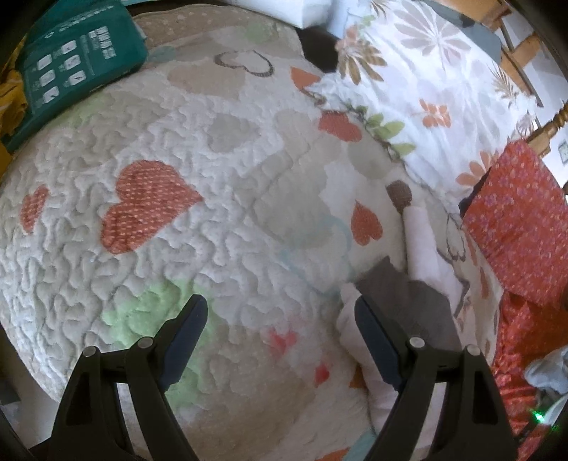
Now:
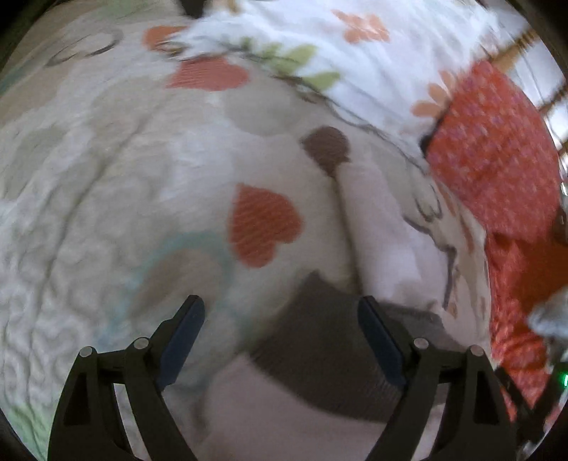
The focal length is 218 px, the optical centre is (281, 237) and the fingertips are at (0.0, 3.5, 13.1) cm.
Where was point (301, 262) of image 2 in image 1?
[381, 251]
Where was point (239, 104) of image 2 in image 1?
[356, 153]
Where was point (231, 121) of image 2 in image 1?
[352, 163]
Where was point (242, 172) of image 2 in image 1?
[357, 195]
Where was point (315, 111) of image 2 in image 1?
[395, 169]
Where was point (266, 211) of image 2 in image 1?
[367, 219]
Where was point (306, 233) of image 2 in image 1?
[384, 238]
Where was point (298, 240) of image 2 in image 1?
[380, 240]
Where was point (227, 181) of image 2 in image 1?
[350, 198]
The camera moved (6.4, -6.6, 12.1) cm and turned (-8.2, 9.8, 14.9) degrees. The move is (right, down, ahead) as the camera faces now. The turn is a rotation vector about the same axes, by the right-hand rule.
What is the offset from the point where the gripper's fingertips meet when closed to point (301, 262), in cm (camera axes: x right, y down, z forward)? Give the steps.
Match in image 1: (381, 251)
Lens distortion: small
Corrected for the turn = (381, 251) rotated by (8.2, -9.8, -14.9) degrees = (336, 200)
Disparity in y = 200 - 262 = -62 px
Pixels from centre = 200 - 237 = -37 px
Depth = (focal length * move down - pixels from centre * move ahead) / disparity = (218 * (-6.6) - (-37) * 12.1) / (-62) = (-1438.8 - (-447.7)) / (-62) = -991.1 / (-62) = 16.0 cm
Right of the camera = (x - centre x) * depth / focal length = (301 - 281) * 16.0 / 218 = 1.5 cm
Down from the camera = (y - centre y) * depth / focal length = (262 - 237) * 16.0 / 218 = 1.8 cm
From the fingertips = (right, down, depth) - fingertips = (1.5, 1.8, 16.0) - (0.0, 3.5, 13.1) = (1.5, -1.7, 2.9) cm
Between the fingers? no
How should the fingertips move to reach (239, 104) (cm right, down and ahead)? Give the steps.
Match in image 1: (356, 153)
Lens distortion: too large to triangulate
Estimated depth ~ 17.7 cm
Right of the camera ~ -4.0 cm
Down from the camera ~ -12.7 cm
From the fingertips = (right, down, depth) - fingertips = (-4.0, -12.7, 17.7) - (0.0, 3.5, 13.1) = (-4.0, -16.2, 4.6) cm
Between the fingers? no
